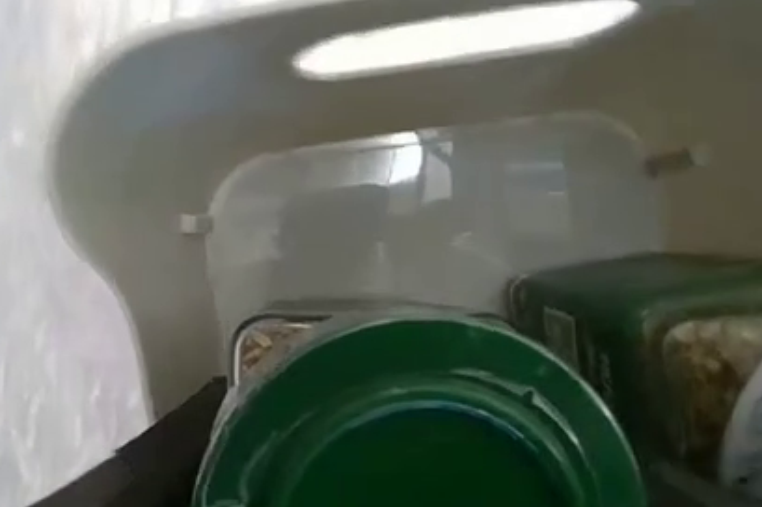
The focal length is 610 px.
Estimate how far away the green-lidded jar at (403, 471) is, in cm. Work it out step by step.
Physical size ≈ 4.5 cm
Edge pixels: (200, 471), (638, 471)
Apparent size = 638 − 200 = 438 px
Depth = focal length × physical size / apparent size = 610 × 4.5 / 438 = 6.3 cm
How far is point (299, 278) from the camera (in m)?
0.171
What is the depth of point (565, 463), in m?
0.062
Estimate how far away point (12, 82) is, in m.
0.174
